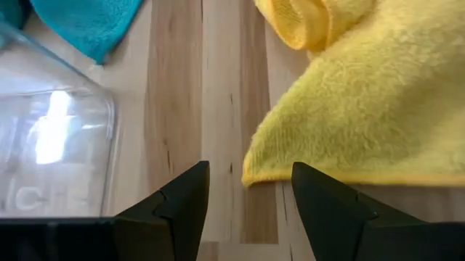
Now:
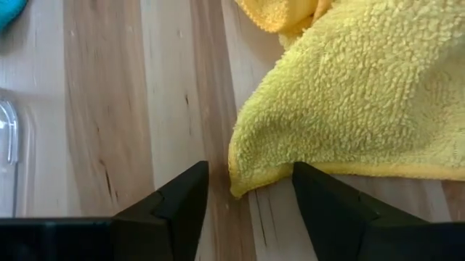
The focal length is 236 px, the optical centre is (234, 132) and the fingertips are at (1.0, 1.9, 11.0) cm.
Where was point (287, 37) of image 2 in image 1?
[312, 53]
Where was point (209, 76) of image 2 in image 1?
[250, 81]
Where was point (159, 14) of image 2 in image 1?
[216, 34]
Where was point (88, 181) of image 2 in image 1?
[154, 155]
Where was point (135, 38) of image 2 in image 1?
[197, 51]
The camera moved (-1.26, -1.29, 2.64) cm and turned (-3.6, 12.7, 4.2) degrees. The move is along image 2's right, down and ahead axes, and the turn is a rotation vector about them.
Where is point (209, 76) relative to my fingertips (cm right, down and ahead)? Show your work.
Match in image 1: (250, 81)
Lens distortion: small
With the camera's turn undone = (250, 81) rotated by (3.6, -12.7, -4.2) degrees = (193, 65)
Disparity in x = 193 - 209 = -16 px
Pixels from centre = 193 - 234 = -41 px
Depth = (focal length · move right - pixels from centre · move ahead) / disparity = (236 · (-1.26) - (-41) · 2.64) / (-16) = (-297.36 - (-108.24)) / (-16) = -189.12 / (-16) = 11.8 cm
Right of the camera = (x - centre x) · depth / focal length = (209 - 234) · 11.8 / 236 = -1.2 cm
Down from the camera = (y - centre y) · depth / focal length = (76 - 132) · 11.8 / 236 = -2.8 cm
Offset = (right, down, depth) - fingertips = (-1.2, -2.8, 11.8) - (1.0, 1.9, 11.0) = (-2.2, -4.7, 0.8) cm
Would the fingertips close on that exact spot? no
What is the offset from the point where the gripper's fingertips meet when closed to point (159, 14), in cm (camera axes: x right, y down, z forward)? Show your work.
Match in image 1: (216, 34)
Lens distortion: small
With the camera's turn undone = (216, 34) rotated by (3.6, -12.7, -4.2) degrees = (152, 15)
Disparity in x = 152 - 159 = -7 px, too small to triangulate
Depth ≈ 12.4 cm
Right of the camera = (x - centre x) · depth / focal length = (159 - 234) · 12.4 / 236 = -3.9 cm
Down from the camera = (y - centre y) · depth / focal length = (14 - 132) · 12.4 / 236 = -6.2 cm
Offset = (right, down, depth) - fingertips = (-3.9, -6.2, 12.4) - (1.0, 1.9, 11.0) = (-4.9, -8.1, 1.4) cm
Would the fingertips close on that exact spot? no
